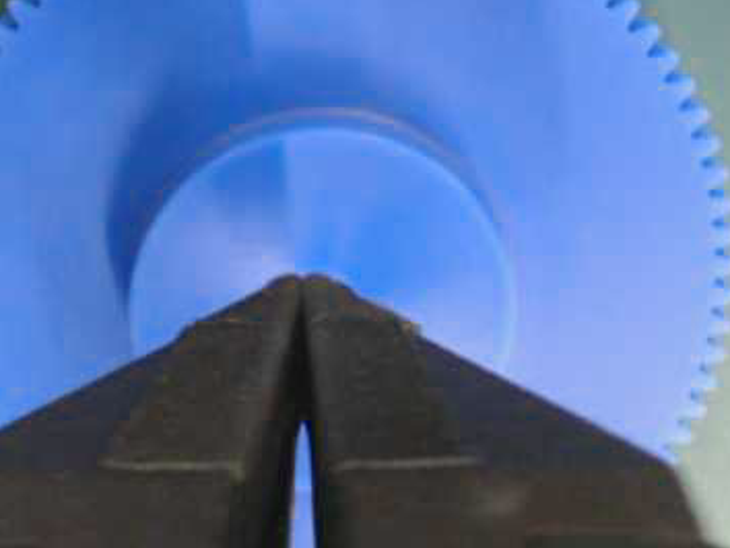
- Please tell me whether the surface at [149, 402] or the large gear at [320, 151] is farther from the camera. Answer in JSON.
- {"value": "large gear at [320, 151]"}
- Work out how far the surface at [452, 235] is from the camera's viewpoint. [cm] Answer in JSON.
- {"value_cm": 18.9}
- Give the depth of the surface at [339, 324] relative to the camera. [cm] Answer in JSON.
- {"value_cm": 13.9}
